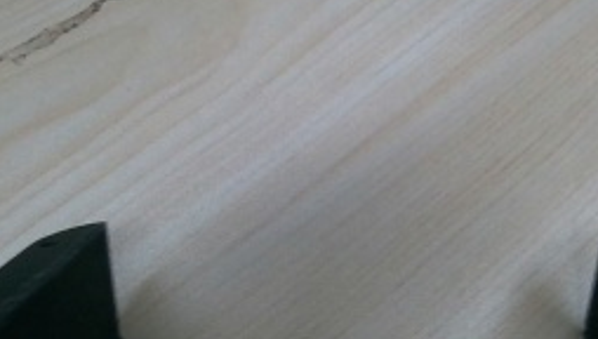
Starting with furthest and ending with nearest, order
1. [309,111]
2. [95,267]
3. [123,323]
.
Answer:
1. [309,111]
2. [123,323]
3. [95,267]

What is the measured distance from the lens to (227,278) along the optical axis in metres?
0.10

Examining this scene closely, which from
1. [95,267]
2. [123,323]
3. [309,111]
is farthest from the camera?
[309,111]

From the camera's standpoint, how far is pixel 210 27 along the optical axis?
0.13 metres

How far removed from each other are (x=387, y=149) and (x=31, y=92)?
8.5 centimetres

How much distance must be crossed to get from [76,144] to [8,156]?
0.050 ft

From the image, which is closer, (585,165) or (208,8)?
(585,165)

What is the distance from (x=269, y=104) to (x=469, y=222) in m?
0.05

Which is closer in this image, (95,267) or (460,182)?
(95,267)

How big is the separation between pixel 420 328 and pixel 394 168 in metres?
0.04

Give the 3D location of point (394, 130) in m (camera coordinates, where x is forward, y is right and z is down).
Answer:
(0.118, 0.022, -0.009)

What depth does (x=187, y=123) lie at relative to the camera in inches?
4.69

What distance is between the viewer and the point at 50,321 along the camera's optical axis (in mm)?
66

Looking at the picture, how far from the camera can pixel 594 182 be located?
111 millimetres

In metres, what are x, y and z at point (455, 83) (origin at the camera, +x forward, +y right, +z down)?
(0.124, 0.038, -0.020)

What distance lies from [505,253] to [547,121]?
0.116 feet

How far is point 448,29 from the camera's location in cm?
13.1

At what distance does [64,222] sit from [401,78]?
83mm

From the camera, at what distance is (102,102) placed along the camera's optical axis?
0.12 meters

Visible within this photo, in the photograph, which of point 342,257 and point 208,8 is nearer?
point 342,257

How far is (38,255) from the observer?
0.239 feet

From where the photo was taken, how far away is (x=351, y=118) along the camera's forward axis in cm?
11.9

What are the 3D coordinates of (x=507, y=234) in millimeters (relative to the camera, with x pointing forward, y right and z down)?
(105, 44, 14)
